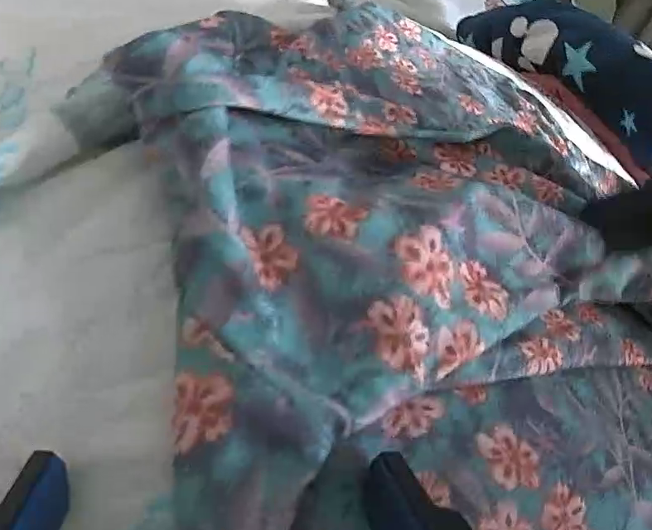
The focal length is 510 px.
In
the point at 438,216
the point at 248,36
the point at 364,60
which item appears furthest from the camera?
the point at 364,60

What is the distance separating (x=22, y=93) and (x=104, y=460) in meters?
0.168

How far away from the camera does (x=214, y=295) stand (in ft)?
0.392

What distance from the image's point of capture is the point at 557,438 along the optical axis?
13.3 cm

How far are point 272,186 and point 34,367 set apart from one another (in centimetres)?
8.3

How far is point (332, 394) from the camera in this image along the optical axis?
0.115 metres

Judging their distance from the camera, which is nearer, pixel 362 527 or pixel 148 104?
pixel 362 527

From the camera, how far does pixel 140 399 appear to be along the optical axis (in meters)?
0.115

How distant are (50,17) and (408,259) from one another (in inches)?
8.83

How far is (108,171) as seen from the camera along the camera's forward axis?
158 mm

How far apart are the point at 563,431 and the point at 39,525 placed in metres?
0.141

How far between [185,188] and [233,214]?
1.7cm

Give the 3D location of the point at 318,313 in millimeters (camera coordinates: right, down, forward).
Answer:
(-2, 12, 127)

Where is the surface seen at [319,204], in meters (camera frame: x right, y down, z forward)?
(-0.002, -0.018, 0.147)

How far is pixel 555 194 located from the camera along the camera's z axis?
0.214 meters

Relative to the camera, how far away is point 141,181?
15.7 centimetres

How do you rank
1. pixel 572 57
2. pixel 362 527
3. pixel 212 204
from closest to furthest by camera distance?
pixel 362 527
pixel 212 204
pixel 572 57

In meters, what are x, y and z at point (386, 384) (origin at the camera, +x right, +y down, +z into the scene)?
(0.015, 0.029, 0.122)

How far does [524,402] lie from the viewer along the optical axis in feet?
0.453

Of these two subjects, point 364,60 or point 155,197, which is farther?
point 364,60

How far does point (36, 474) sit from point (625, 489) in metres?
0.167

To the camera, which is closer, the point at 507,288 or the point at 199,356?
the point at 199,356

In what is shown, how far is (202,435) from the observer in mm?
104
